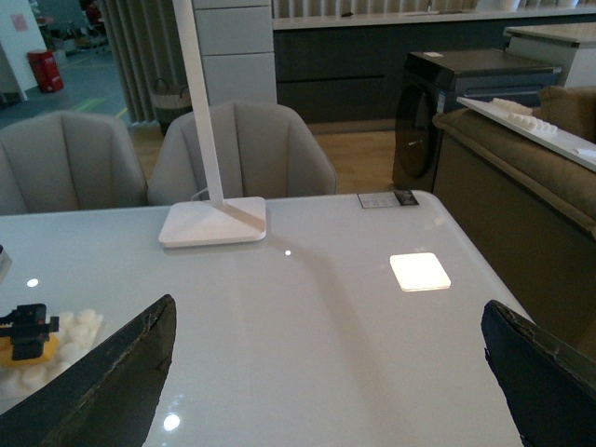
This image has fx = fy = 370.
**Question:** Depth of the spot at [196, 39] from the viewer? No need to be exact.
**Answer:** Roughly 0.65 metres from the viewpoint.

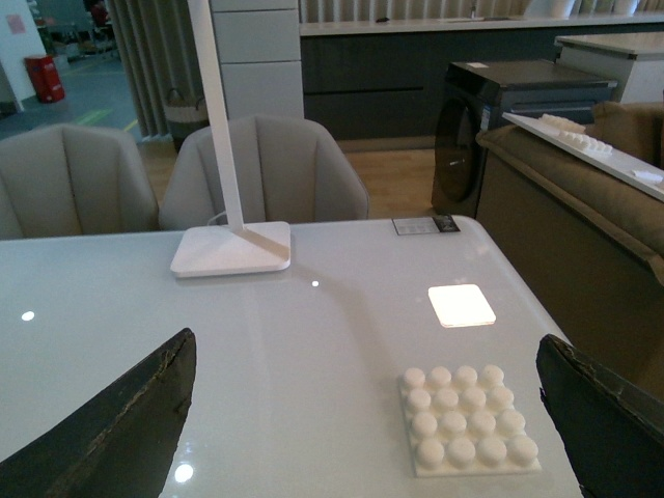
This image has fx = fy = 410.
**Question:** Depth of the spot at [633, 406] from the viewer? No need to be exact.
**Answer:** Roughly 0.07 metres from the viewpoint.

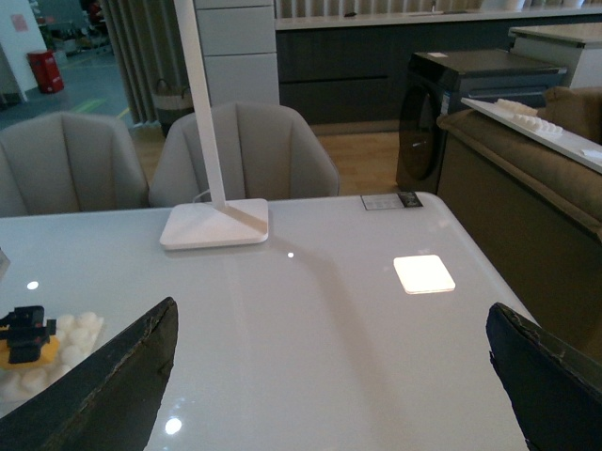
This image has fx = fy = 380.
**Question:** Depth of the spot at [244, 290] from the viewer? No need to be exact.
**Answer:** Roughly 0.64 metres from the viewpoint.

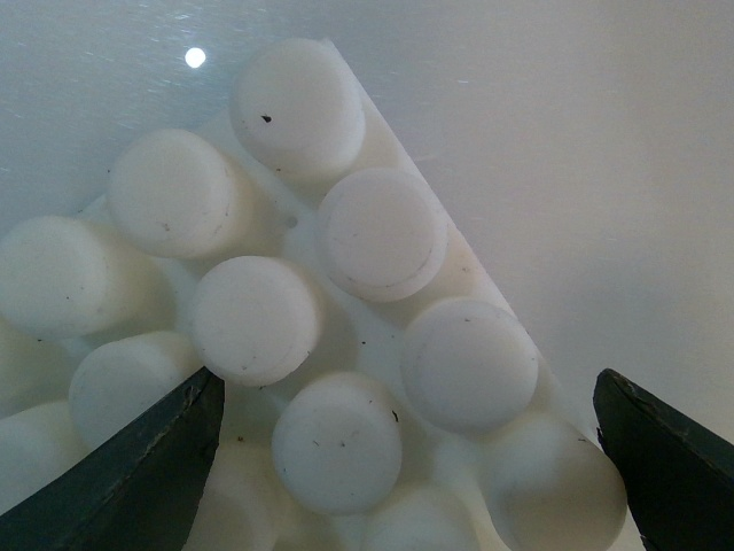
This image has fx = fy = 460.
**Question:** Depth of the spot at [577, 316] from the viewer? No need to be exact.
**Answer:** Roughly 0.12 metres from the viewpoint.

